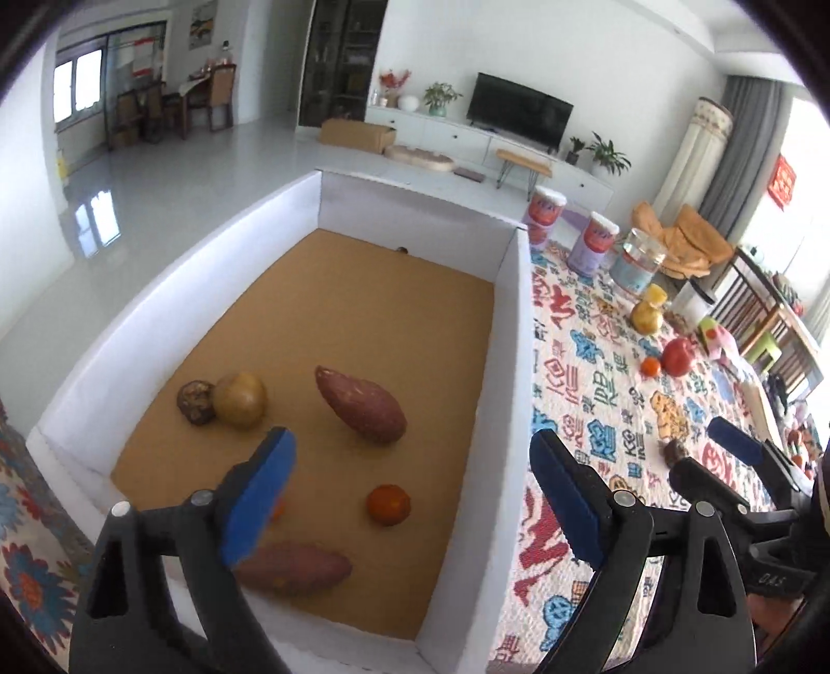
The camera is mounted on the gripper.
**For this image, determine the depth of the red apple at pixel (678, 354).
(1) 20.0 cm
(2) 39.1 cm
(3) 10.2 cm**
(2) 39.1 cm

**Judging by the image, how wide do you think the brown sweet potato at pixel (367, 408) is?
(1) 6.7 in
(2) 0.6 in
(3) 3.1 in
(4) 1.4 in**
(4) 1.4 in

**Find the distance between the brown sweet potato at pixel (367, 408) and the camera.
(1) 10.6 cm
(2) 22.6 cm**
(2) 22.6 cm

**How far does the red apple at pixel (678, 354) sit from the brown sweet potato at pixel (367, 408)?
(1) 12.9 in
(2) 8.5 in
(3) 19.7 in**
(3) 19.7 in

